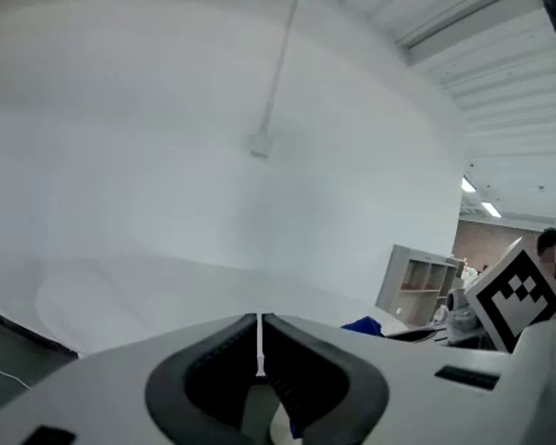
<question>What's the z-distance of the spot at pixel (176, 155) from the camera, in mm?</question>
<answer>731mm.</answer>
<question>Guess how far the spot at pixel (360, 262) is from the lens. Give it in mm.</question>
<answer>1116mm.</answer>
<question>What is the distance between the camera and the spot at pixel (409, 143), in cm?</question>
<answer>115.2cm.</answer>
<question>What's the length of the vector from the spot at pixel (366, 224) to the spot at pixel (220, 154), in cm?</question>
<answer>87.4cm.</answer>
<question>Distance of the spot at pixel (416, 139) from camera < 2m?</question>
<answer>Yes.</answer>
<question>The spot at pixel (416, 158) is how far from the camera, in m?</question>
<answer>1.185m.</answer>
